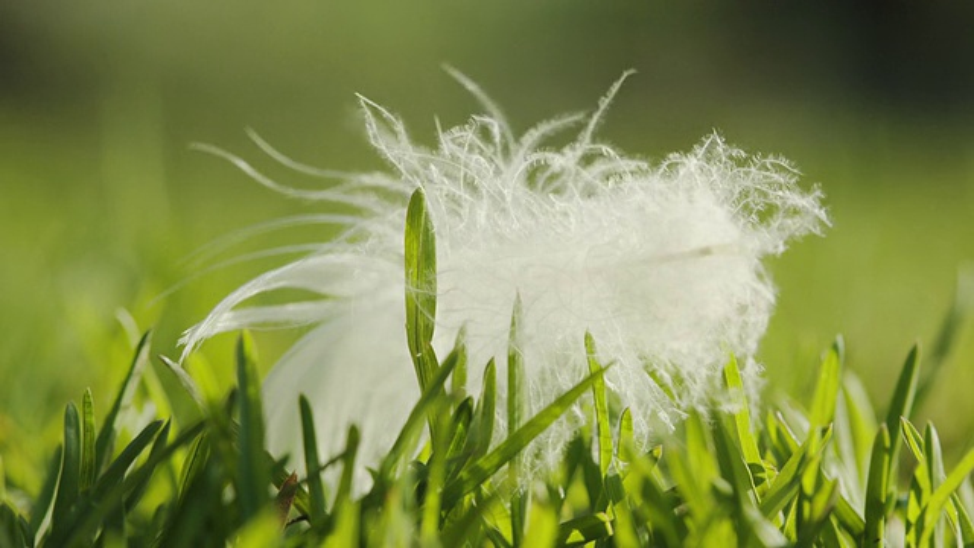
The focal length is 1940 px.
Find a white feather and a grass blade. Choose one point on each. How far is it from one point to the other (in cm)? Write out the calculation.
White feather: pixel (544, 256), depth ≈ 24.2 cm
Grass blade: pixel (420, 288), depth ≈ 23.6 cm
Difference across the image ≈ 1.6 cm
Depth difference = 24.2 − 23.6 = 0.6 cm
Distance = √(difference across the image² + depth difference²) = √(1.6² + 0.6²) = 1.7 cm
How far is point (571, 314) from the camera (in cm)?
23.9
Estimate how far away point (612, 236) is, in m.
0.24
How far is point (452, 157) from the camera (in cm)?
25.6
